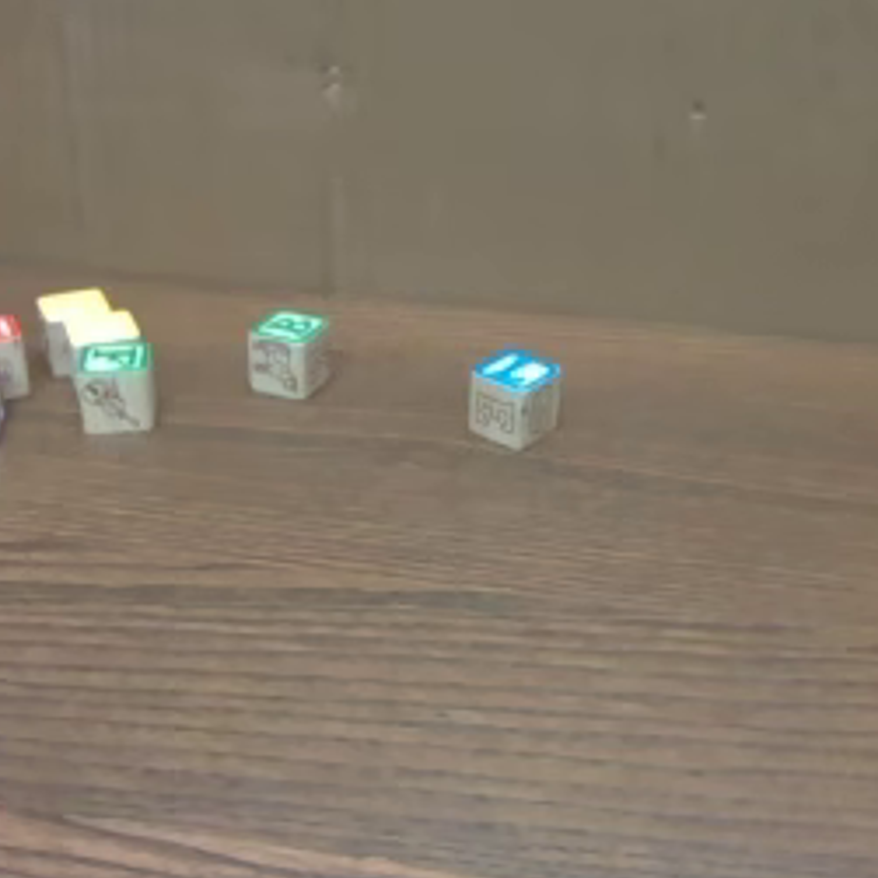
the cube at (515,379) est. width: 3.8 cm
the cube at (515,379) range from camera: 49.2 cm
